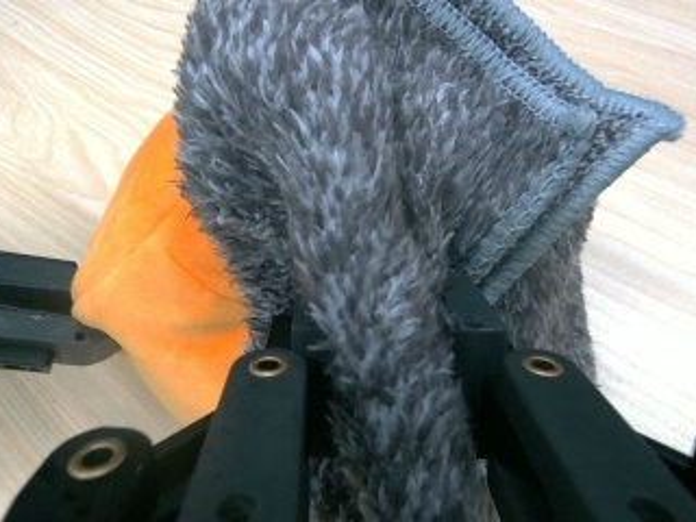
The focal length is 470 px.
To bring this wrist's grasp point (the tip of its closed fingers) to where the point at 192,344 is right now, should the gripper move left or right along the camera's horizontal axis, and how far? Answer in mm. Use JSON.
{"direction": "left", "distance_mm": 45}

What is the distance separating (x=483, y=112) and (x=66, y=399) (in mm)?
206

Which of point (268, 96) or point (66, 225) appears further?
point (66, 225)

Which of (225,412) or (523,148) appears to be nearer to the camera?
(225,412)

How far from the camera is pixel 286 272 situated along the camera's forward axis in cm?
9.0

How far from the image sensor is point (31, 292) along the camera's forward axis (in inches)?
5.68

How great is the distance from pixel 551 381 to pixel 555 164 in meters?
0.046

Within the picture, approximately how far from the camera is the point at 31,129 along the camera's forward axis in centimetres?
29.3

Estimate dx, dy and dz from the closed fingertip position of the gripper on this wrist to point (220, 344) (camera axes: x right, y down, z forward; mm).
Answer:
(-39, 15, 6)

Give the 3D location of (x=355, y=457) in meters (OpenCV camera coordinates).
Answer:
(0.001, 0.029, 0.070)

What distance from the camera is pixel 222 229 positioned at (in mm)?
89

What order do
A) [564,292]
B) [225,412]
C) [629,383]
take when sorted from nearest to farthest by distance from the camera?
[225,412] → [564,292] → [629,383]

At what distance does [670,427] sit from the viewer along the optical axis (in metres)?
0.168

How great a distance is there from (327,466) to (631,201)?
201 mm

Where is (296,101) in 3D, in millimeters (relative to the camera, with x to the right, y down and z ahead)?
(-8, -26, 77)

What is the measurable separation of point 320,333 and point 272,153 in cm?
3.1

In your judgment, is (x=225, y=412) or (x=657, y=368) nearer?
(x=225, y=412)

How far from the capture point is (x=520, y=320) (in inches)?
4.44

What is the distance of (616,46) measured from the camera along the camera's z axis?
0.263m

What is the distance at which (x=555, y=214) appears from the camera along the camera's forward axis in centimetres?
9.4

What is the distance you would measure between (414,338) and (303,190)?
2.9cm

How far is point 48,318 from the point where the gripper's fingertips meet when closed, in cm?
9.7

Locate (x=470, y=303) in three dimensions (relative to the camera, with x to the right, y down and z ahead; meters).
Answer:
(0.021, 0.007, 0.083)

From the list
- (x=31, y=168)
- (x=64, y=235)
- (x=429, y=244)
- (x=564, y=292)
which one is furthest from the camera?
(x=31, y=168)

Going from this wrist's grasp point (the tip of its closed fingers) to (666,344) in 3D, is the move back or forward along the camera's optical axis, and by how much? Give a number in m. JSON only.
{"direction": "forward", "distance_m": 0.070}

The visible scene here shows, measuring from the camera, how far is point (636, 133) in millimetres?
86
